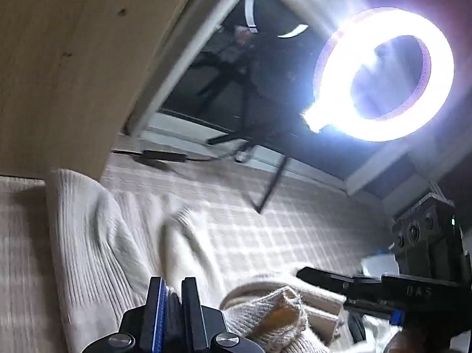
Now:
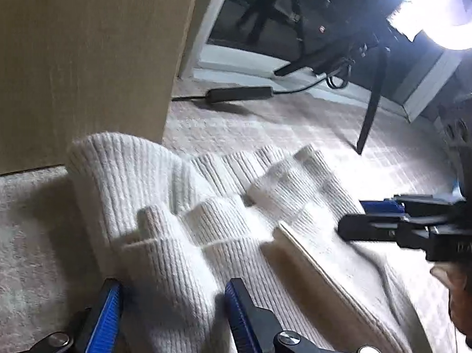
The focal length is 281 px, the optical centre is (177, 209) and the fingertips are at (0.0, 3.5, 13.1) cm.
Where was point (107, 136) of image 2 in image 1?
[68, 172]
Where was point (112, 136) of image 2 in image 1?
[72, 175]
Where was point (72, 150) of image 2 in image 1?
[50, 175]
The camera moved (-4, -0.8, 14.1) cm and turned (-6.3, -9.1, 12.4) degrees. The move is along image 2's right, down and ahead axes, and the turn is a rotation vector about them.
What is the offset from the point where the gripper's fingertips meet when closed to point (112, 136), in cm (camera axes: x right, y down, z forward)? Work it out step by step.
Match in image 1: (72, 175)
Lens distortion: too large to triangulate
Depth by eye ≈ 14.2 cm
Right of the camera ≈ -3.4 cm
Down from the camera ≈ -3.8 cm
From the fingertips = (right, down, depth) − fingertips = (-3.4, -3.8, 14.2) − (0.0, 3.5, 13.1) = (-3.4, -7.3, 1.1) cm
If I closed now, would that point be between the fingertips? no
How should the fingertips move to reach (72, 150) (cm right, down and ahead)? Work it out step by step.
Match in image 1: (50, 175)
Lens distortion: too large to triangulate
Depth by eye ≈ 14.1 cm
Right of the camera ≈ -5.6 cm
Down from the camera ≈ -3.2 cm
From the fingertips = (right, down, depth) − fingertips = (-5.6, -3.2, 14.1) − (0.0, 3.5, 13.1) = (-5.6, -6.7, 1.0) cm
If I closed now, would that point be between the fingertips? no
